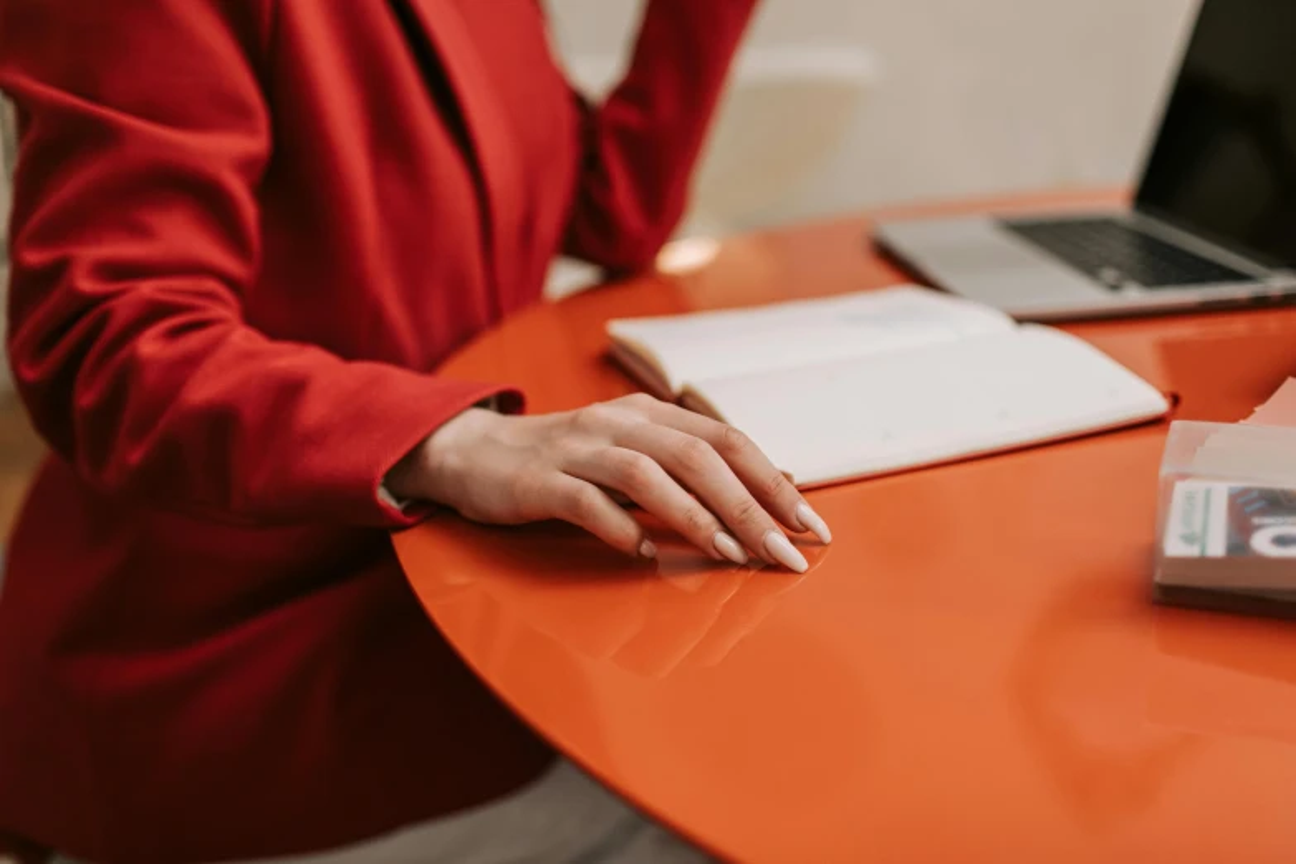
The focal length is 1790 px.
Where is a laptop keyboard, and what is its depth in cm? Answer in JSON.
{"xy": [1123, 252], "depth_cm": 111.5}
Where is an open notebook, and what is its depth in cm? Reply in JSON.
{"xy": [881, 381], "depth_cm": 85.6}
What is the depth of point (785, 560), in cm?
72.1
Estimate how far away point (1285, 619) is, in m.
0.677
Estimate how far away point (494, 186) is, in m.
0.979
